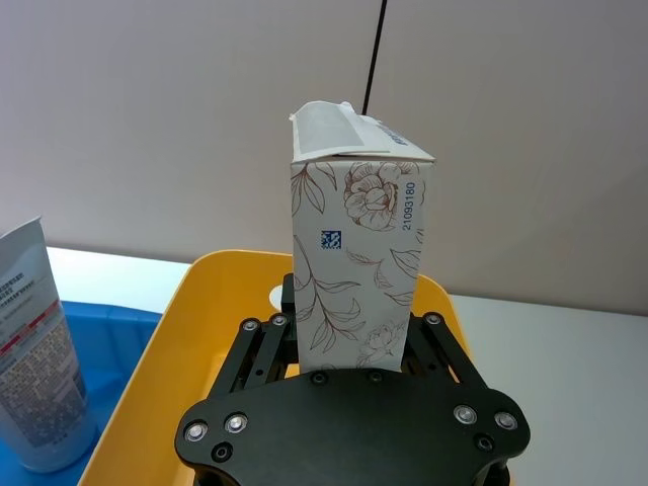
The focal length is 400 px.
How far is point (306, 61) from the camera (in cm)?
35.5
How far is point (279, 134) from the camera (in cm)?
39.6
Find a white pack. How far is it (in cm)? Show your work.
Position in the image: (356, 254)
Edges: (293, 236), (423, 236)
Size in pixels = 423 - 293 = 130 px
True size ≈ 3.4 cm
Distance = focal length * true size / size in pixels = 400 * 3.4 / 130 = 10.5 cm
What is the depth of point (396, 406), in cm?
10.9
